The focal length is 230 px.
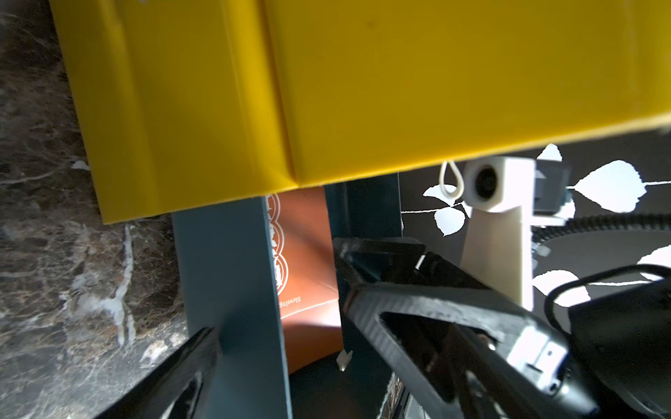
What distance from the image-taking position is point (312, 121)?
65 millimetres

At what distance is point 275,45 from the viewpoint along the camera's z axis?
0.065 meters

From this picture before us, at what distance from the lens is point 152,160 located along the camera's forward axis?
0.097m

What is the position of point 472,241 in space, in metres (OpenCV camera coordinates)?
(0.096, 0.024, 0.158)

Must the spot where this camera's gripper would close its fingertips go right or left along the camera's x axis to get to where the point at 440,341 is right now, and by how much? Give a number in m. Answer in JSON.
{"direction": "right", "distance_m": 0.055}

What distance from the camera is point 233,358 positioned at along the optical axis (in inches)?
3.79

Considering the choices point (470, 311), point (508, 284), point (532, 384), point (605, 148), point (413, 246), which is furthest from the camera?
point (605, 148)

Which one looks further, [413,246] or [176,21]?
[413,246]

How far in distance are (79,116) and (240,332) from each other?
14.3 centimetres

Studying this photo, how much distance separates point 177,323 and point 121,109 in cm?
14.4

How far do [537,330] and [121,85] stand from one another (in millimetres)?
197

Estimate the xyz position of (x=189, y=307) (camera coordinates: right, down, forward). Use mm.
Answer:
(-67, 47, 113)

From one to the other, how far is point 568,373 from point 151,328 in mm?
261

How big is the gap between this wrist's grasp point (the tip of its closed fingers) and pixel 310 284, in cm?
7.5

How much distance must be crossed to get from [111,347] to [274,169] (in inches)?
6.55

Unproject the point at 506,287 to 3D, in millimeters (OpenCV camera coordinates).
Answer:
(102, 45, 135)

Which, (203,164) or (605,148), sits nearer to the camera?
(203,164)

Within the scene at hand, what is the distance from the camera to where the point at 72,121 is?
5.48 inches

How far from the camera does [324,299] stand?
17.7 centimetres

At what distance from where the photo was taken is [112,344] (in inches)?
5.65

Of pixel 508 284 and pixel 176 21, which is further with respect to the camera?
pixel 508 284

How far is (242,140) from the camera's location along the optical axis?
68 millimetres

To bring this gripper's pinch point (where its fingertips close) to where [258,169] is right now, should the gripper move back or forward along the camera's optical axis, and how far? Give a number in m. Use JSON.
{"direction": "back", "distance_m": 0.028}

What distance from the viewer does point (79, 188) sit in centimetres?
13.9

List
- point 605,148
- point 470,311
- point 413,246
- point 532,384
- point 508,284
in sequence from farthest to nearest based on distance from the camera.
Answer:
point 605,148 → point 413,246 → point 508,284 → point 470,311 → point 532,384

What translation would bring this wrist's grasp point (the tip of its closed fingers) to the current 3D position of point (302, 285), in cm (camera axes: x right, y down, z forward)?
(-1.9, 0.4, 7.0)
